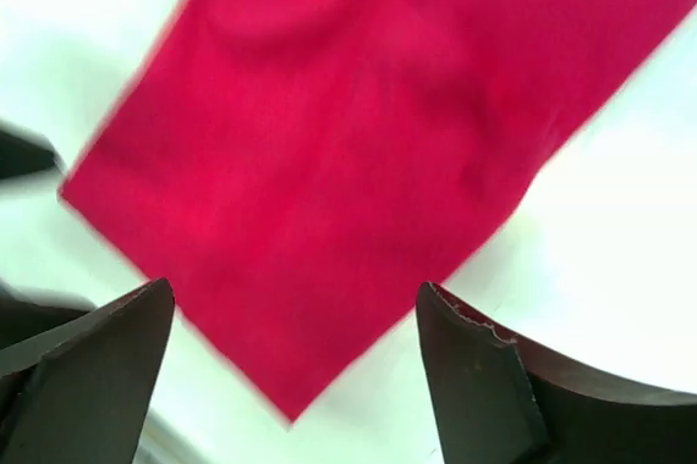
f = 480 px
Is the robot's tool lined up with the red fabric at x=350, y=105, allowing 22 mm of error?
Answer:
No
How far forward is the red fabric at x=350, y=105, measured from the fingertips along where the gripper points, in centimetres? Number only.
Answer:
13.2
